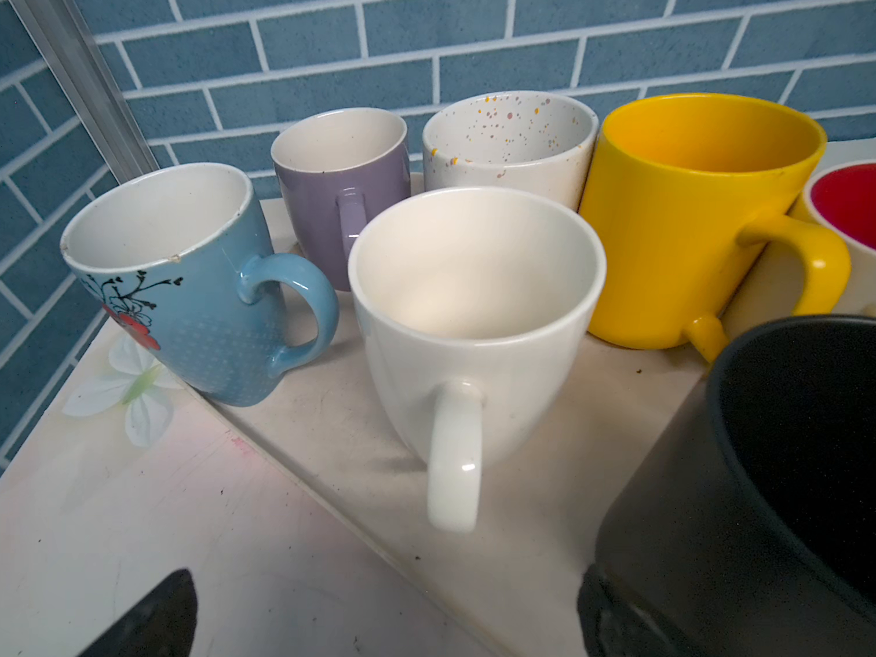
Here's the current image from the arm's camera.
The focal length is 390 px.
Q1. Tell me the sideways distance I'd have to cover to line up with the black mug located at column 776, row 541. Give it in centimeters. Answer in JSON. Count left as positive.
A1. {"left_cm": -7.3}

